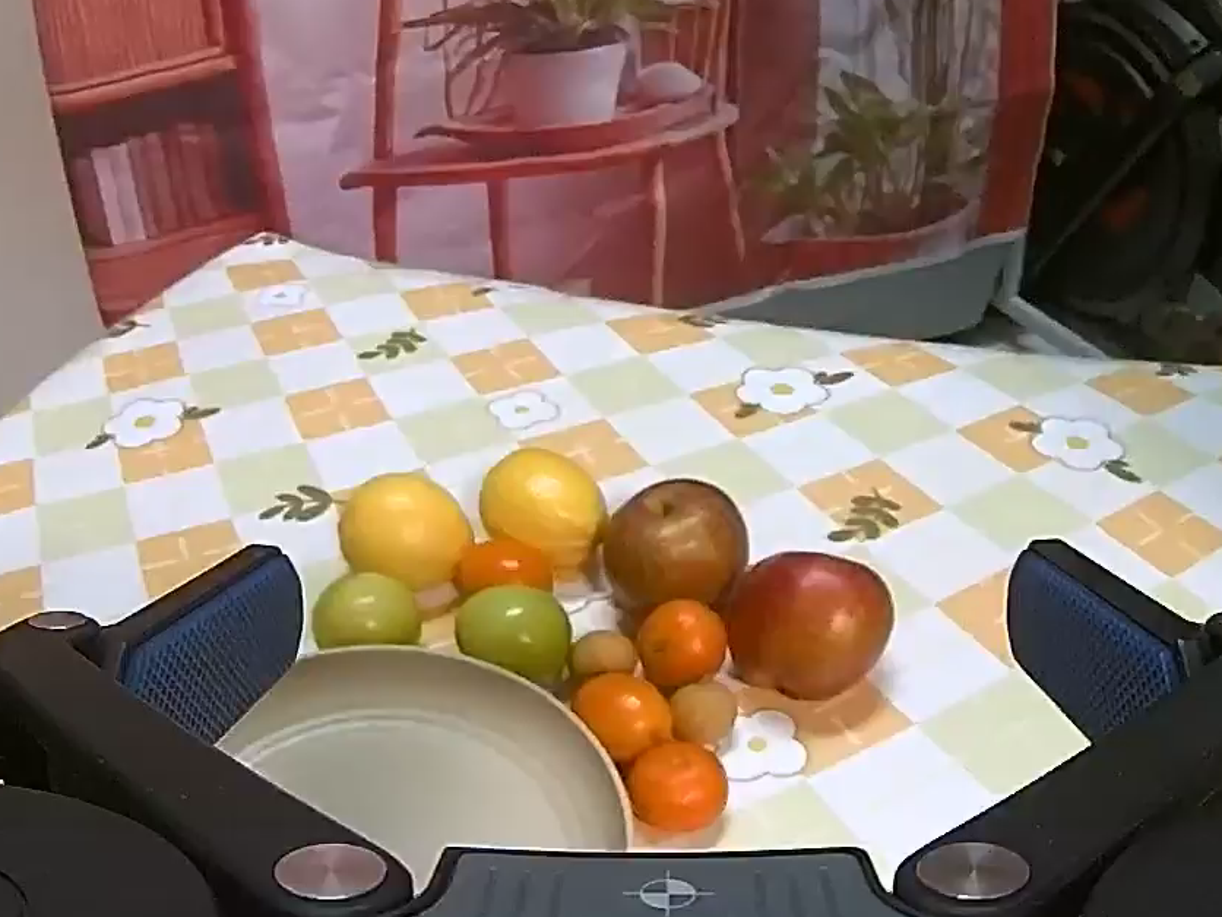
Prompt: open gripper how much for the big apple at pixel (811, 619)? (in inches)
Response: around 2.6 inches

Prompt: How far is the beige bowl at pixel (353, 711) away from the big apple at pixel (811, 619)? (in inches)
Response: around 7.5 inches

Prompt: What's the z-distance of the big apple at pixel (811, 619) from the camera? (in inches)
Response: around 16.2 inches

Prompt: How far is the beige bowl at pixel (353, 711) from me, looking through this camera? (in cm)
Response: around 41.4 centimeters

